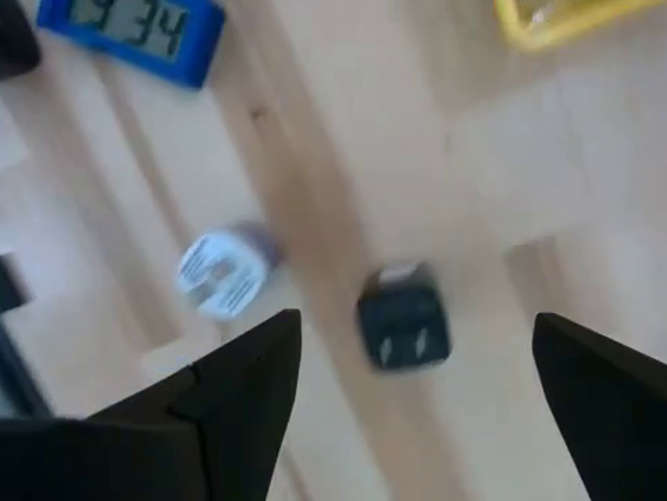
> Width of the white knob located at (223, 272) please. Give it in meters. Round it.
0.03m
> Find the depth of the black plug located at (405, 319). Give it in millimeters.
162mm
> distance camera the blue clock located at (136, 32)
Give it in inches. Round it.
7in
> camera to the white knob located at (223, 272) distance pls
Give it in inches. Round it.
7in
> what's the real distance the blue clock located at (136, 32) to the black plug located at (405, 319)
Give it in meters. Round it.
0.15m
